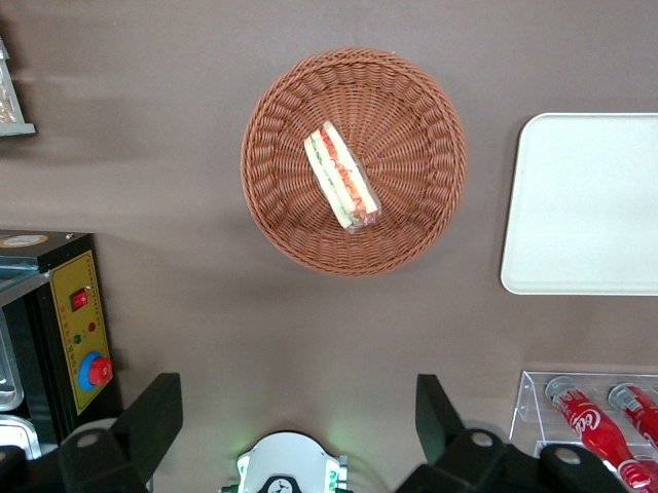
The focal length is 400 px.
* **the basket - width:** 291mm
